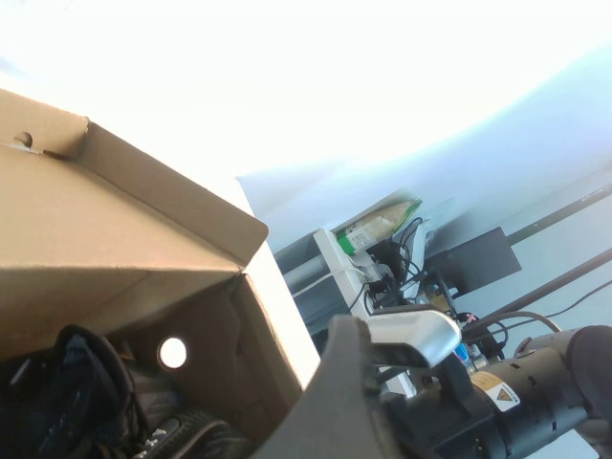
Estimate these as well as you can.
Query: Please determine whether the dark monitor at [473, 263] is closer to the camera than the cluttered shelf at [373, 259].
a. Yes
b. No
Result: b. No
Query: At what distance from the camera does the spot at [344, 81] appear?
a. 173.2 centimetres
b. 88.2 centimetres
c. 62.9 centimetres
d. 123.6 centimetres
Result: b. 88.2 centimetres
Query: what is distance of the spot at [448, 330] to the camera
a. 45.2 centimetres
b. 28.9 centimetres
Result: b. 28.9 centimetres
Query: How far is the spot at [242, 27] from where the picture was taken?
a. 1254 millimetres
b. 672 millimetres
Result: b. 672 millimetres
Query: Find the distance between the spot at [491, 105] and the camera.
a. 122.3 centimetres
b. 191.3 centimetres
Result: a. 122.3 centimetres
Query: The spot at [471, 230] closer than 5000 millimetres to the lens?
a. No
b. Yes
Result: b. Yes
